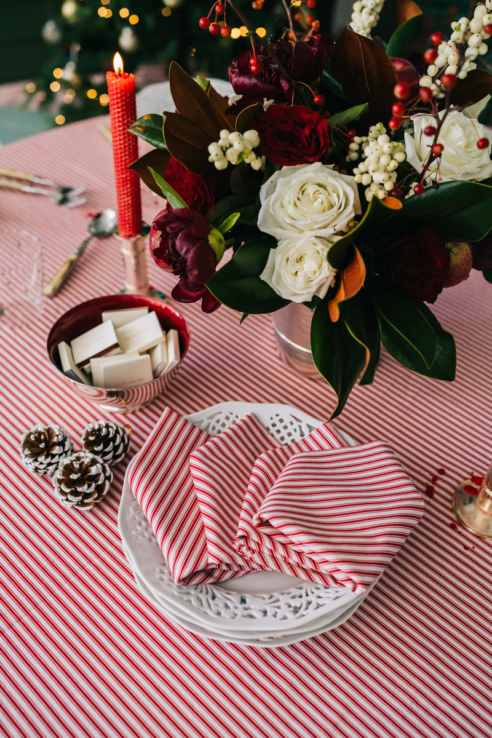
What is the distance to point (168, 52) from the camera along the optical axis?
2301mm

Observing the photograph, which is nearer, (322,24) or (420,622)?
(420,622)

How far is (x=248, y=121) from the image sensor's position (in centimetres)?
60

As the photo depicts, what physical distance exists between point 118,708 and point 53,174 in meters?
1.06

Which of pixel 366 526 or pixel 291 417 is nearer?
pixel 366 526

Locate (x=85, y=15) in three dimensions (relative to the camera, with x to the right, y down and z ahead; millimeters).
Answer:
(-628, -1388, 2135)

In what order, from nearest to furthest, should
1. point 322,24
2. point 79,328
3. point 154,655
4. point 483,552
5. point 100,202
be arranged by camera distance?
point 154,655
point 483,552
point 79,328
point 100,202
point 322,24

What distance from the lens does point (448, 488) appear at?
0.74 metres

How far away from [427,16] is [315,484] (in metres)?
2.61

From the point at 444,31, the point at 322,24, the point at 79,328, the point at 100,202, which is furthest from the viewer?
the point at 322,24

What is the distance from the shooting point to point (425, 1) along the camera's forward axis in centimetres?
240

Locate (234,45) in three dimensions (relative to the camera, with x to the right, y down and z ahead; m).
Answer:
(-0.05, -1.52, 2.55)

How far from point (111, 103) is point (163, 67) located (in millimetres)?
2278

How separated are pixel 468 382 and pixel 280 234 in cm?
47

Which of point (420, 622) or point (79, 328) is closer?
point (420, 622)

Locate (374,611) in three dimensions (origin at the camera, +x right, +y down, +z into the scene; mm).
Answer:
(146, 274, 617)

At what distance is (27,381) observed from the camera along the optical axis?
84 centimetres

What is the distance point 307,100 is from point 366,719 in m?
0.67

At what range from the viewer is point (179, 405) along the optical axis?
82 cm

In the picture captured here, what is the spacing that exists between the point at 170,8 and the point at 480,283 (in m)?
1.99

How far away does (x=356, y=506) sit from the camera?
60 centimetres

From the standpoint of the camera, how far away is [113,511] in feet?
2.27

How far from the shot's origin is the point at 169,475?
2.13ft
